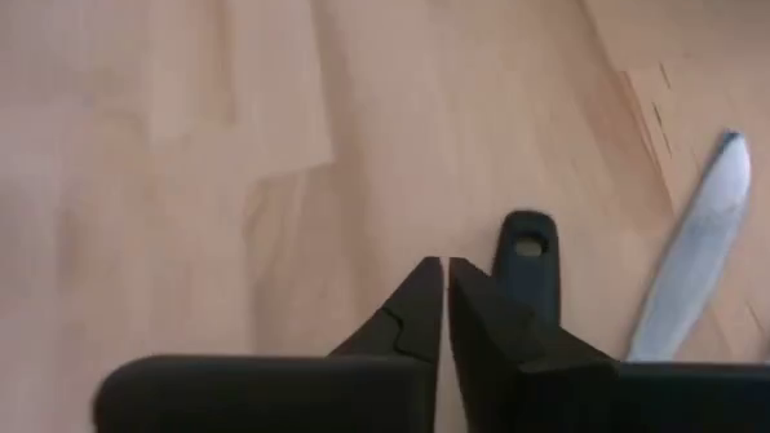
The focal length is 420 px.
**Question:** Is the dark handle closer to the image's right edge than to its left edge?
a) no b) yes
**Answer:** b)

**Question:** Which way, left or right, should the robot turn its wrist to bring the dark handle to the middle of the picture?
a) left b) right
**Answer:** b)

